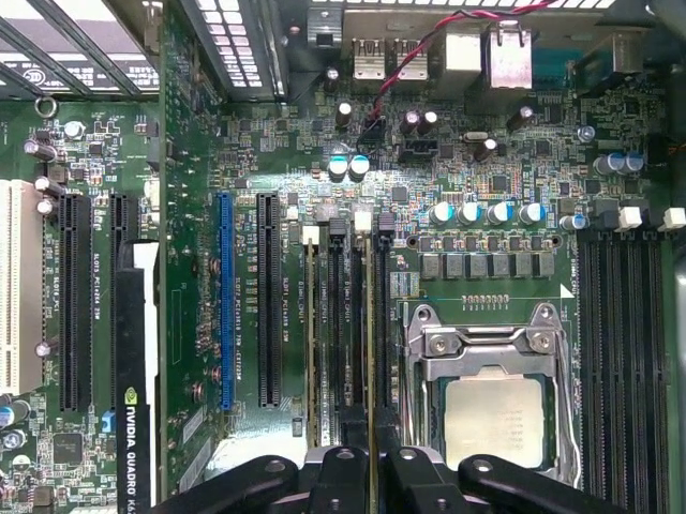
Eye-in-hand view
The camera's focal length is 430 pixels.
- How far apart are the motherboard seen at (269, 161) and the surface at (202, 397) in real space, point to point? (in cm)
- I'd say 10.2 centimeters.
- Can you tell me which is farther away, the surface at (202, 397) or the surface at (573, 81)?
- The surface at (573, 81) is further away.
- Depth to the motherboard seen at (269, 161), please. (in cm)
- The camera is 18.7 centimeters from the motherboard seen at (269, 161).
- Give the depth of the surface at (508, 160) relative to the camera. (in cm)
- 19.3 centimeters or so.
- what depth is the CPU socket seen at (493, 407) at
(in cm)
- About 18.2 centimeters from the camera.
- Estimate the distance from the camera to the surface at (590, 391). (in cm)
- Roughly 18.9 centimeters.
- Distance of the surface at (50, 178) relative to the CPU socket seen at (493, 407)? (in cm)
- The distance is about 21.4 centimeters.
